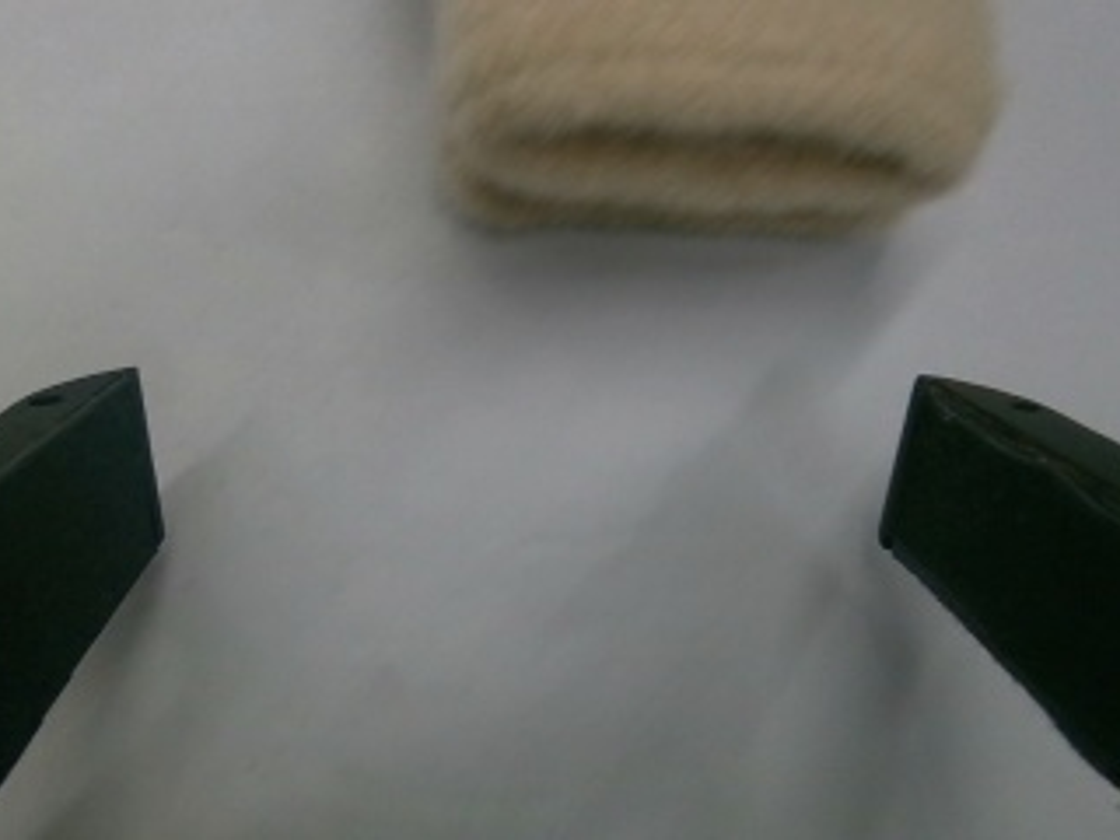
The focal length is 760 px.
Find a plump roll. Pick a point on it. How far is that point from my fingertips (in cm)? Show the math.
Where the fingertips would meet: pixel (540, 433), depth ~ 11.2 cm
Plump roll: pixel (722, 110), depth ~ 9.3 cm
Ahead = object depth - fingertip depth = 9.3 - 11.2 = -1.9 cm
Right of the fingertips ~ 2.1 cm
Down from the fingertips ~ -4.0 cm
Straight-line distance = sqrt(ahead**2 + right**2 + down**2) = sqrt((-1.9)**2 + 2.1**2 + (-4.0)**2) = 4.9 cm
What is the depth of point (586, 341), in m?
0.118
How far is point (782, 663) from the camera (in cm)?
10.0
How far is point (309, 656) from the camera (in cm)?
9.7
